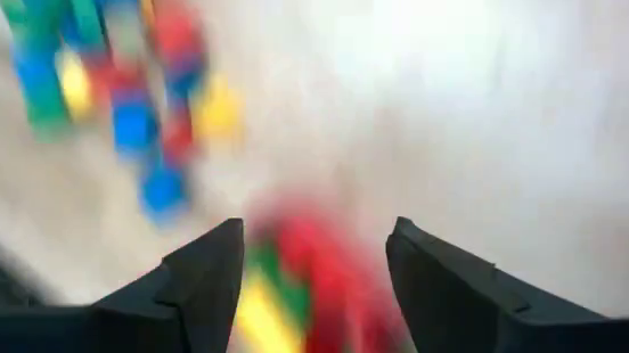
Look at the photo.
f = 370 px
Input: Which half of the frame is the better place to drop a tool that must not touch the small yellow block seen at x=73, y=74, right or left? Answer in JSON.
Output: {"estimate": "right"}
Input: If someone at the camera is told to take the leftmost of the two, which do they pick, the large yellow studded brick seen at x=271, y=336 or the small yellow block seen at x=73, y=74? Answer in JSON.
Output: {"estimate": "the small yellow block"}
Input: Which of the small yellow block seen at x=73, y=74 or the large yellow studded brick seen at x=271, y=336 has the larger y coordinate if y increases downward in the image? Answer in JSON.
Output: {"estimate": "the large yellow studded brick"}
